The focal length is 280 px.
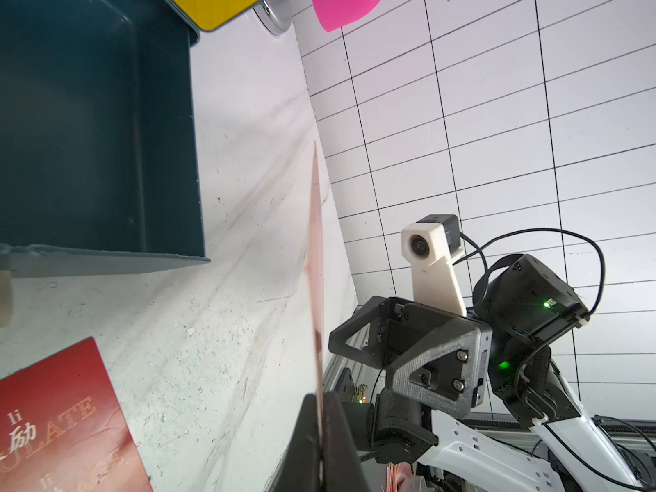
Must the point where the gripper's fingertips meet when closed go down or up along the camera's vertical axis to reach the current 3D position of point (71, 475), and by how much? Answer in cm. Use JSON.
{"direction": "down", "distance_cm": 6.9}

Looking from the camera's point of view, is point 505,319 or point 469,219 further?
point 469,219

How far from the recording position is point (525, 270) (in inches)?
10.64

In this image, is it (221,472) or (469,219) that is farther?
(469,219)

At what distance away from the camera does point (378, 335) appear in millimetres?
269

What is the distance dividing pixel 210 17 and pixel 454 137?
528 millimetres

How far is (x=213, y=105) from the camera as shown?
0.31 metres

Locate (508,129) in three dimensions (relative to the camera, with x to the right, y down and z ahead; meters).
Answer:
(0.346, -0.211, 0.552)

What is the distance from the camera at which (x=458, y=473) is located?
15.01 inches

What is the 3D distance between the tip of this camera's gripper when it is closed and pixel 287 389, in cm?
29.3

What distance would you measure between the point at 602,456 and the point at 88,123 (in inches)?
22.15

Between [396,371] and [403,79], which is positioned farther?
[403,79]

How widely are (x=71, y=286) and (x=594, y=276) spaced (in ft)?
2.56

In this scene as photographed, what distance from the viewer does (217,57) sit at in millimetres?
326

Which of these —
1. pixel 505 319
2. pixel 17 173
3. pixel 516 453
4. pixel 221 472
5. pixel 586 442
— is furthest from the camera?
pixel 516 453

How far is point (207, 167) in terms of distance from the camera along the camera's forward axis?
0.28 m

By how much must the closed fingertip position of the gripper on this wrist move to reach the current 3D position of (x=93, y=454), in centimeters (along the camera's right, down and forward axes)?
(-13.5, 6.5, 6.2)

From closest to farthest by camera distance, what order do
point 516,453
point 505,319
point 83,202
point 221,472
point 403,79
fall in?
point 83,202 < point 221,472 < point 505,319 < point 516,453 < point 403,79

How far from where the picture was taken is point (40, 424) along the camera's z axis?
0.14m

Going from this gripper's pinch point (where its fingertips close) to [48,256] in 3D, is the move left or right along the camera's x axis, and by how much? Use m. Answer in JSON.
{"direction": "left", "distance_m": 0.106}

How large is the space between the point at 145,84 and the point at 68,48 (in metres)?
0.04

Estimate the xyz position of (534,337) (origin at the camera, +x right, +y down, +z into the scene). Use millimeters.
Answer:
(198, 82, 275)

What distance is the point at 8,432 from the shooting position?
0.13 metres

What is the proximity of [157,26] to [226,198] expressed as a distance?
0.15 m

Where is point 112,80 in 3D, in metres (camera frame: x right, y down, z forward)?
(-0.159, -0.114, 0.195)

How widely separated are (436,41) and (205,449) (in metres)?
0.70

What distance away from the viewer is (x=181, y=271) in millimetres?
233
